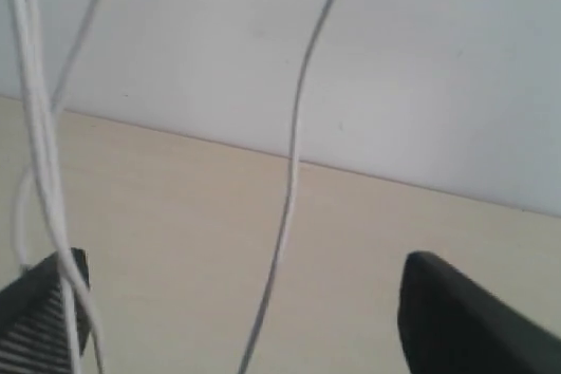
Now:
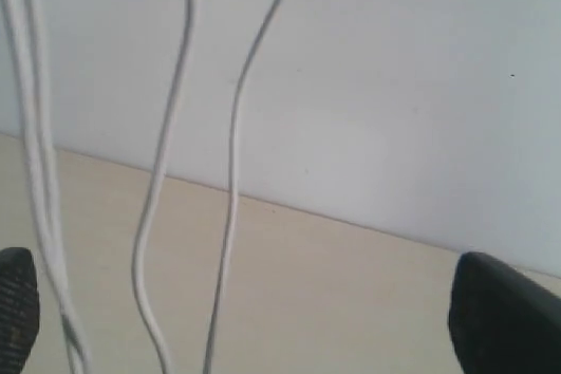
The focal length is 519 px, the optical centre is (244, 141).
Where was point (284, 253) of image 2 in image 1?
[322, 213]
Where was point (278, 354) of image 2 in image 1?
[321, 319]
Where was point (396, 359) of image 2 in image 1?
hidden
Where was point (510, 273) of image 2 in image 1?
on the gripper
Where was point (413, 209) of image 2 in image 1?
[460, 163]
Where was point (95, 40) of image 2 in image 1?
out of view
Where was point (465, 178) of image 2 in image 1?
[518, 126]
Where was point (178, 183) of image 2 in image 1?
[207, 145]
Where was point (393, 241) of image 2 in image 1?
[438, 197]
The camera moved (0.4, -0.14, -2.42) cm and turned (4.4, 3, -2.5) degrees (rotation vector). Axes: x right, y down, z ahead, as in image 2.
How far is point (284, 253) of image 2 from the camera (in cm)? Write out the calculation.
Same point in image 1: (322, 213)
Lens distortion: small
With the camera's turn undone = (322, 213) rotated by (-4.4, -3, 2.5) degrees = (291, 256)
Parallax in x = 291 - 284 = 7 px, too small to triangulate
Depth: about 44.8 cm
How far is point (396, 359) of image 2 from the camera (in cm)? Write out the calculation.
Same point in image 1: hidden, so can't triangulate
Depth: about 34.7 cm
